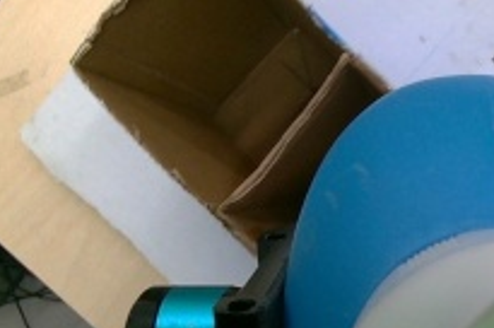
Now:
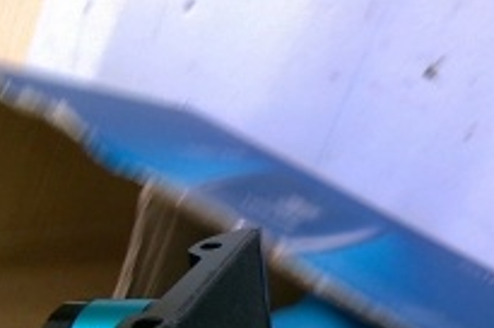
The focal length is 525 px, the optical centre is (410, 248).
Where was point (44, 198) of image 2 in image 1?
[191, 53]
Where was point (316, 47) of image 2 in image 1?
[416, 12]
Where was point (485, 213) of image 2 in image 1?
out of view
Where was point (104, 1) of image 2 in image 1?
out of view
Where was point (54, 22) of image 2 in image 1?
out of view
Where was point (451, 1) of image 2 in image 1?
out of view
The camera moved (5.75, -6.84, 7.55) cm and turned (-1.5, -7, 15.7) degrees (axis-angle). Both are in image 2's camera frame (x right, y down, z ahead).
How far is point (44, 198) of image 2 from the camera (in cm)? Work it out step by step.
Same point in image 1: (191, 53)
Lens distortion: small
With the camera's turn undone = (191, 53) rotated by (1.5, 7, -15.7) degrees = (217, 103)
Disparity in x = 217 - 44 = 173 px
Pixels from centre = 217 - 410 = -193 px
Depth = (focal length * move right - pixels from centre * move ahead) / disparity = (525 * 5.75 - (-193) * 7.55) / 173 = (3018.75 - (-1457.15)) / 173 = 4475.9 / 173 = 25.9 cm
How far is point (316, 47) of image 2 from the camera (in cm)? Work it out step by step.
Same point in image 1: (416, 12)
Lens distortion: small
With the camera's turn undone = (416, 12) rotated by (1.5, 7, -15.7) degrees = (413, -6)
Disparity in x = 413 - 316 = 97 px
Pixels from centre = 413 - 410 = 3 px
Depth = (focal length * move right - pixels from centre * move ahead) / disparity = (525 * 5.75 - 3 * 7.55) / 97 = (3018.75 - 22.65) / 97 = 2996.1 / 97 = 30.9 cm
